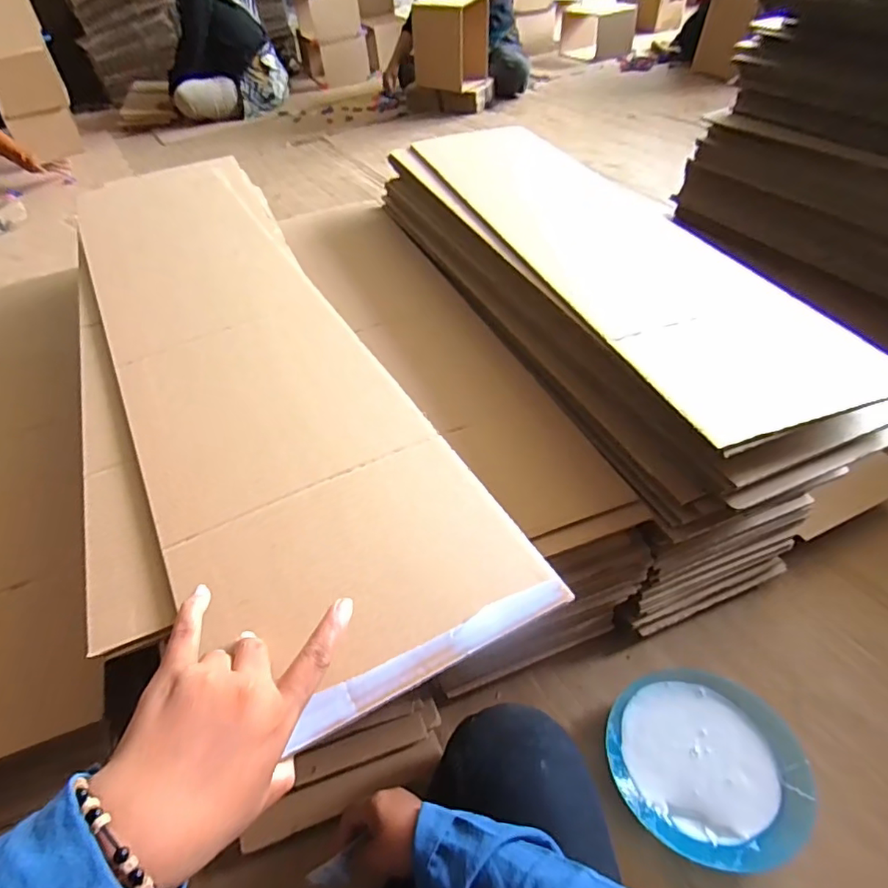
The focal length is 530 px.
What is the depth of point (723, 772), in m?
0.63
